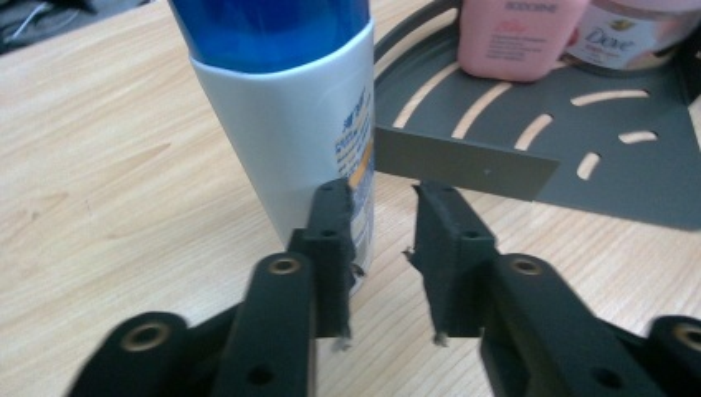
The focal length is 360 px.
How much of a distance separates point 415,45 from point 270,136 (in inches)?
8.65

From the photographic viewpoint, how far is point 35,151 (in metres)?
0.259

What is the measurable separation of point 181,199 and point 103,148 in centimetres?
8.3

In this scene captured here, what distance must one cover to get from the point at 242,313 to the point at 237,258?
0.154m

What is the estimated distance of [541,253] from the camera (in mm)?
198

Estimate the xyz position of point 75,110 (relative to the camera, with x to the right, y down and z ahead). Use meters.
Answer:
(-0.217, -0.070, 0.281)

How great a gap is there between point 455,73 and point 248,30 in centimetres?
23.2

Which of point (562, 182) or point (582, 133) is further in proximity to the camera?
point (582, 133)

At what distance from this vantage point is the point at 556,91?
26.2cm

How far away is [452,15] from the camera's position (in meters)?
0.311

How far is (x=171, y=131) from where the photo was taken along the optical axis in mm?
262

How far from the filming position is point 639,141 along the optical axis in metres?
0.234

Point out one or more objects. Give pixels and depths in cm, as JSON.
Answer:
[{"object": "pink pump bottle", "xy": [519, 37], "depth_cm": 23.2}, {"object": "dark fan-shaped tray", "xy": [629, 184], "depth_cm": 21.7}, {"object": "blue cap", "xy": [278, 33], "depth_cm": 8.1}]

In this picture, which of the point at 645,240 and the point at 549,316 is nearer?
the point at 549,316

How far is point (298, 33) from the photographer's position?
8.2cm

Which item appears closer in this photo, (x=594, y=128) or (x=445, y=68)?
(x=594, y=128)

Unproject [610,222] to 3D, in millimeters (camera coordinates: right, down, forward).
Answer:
(150, 14, 206)

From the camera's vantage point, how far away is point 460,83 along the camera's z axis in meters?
0.273
